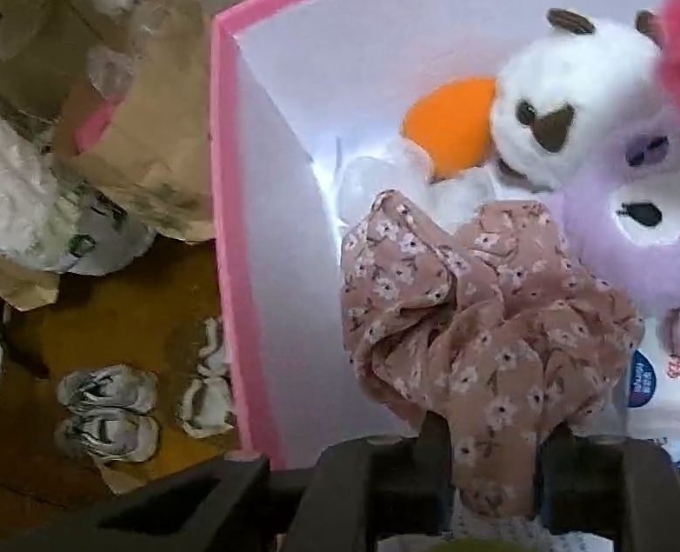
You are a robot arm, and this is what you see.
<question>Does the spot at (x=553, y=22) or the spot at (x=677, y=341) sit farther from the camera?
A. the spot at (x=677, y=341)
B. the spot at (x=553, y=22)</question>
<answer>B</answer>
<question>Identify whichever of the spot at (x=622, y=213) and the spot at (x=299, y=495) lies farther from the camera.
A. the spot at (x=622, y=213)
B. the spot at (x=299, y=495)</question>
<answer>A</answer>
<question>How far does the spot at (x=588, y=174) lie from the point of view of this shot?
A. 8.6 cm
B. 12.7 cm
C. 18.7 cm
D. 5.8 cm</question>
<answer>C</answer>
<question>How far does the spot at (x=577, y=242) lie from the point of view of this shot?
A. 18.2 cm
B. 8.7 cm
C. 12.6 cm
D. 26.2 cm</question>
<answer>A</answer>
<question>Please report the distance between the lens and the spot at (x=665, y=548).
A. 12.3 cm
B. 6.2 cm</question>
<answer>B</answer>
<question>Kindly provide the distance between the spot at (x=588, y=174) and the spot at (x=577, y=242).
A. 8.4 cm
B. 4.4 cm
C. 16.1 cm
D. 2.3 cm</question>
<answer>D</answer>
